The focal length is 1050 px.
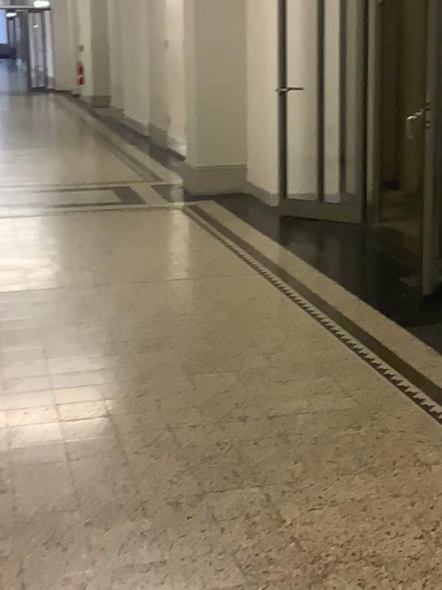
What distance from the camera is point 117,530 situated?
3.31m

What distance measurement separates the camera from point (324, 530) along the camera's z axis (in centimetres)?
327

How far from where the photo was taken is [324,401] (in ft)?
14.2

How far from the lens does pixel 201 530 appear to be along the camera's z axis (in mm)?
3296

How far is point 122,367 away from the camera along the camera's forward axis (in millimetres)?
4761

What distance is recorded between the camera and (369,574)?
301 centimetres

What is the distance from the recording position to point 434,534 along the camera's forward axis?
3226mm
